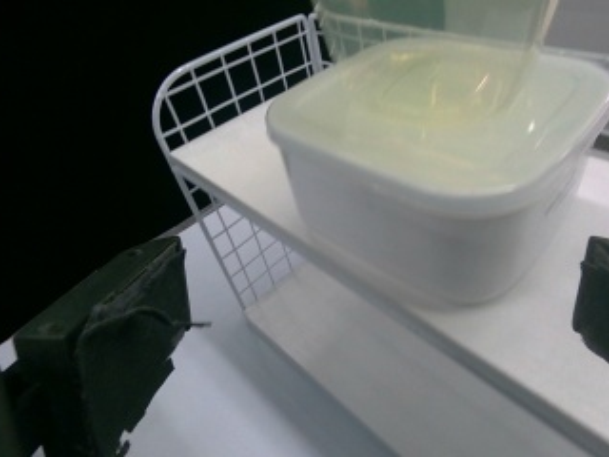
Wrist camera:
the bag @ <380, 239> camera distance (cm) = no bag visible
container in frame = yes
